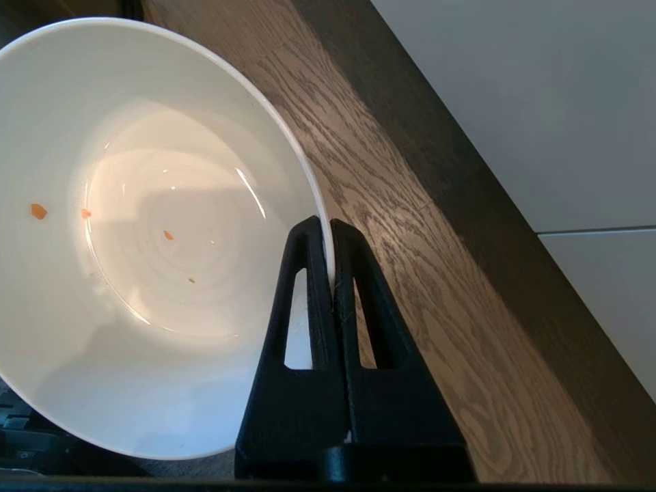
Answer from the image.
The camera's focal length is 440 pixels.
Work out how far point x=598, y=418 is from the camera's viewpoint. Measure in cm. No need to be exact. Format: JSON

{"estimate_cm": 65}

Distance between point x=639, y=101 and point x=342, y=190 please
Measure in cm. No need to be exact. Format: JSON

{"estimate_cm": 37}

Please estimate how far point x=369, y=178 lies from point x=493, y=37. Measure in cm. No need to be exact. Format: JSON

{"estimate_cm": 27}

